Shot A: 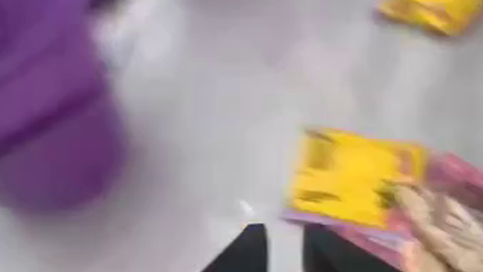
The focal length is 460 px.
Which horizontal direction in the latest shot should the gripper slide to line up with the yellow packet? Right
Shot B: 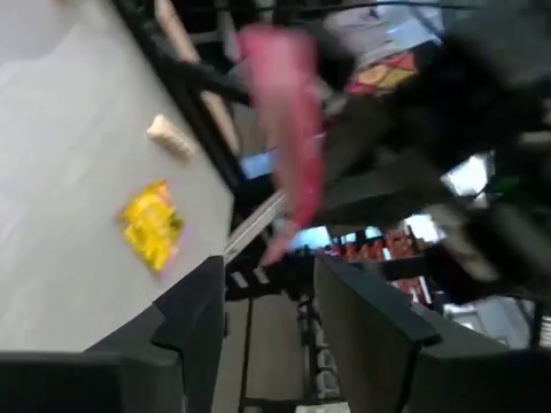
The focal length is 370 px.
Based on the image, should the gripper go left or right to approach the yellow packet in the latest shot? Left
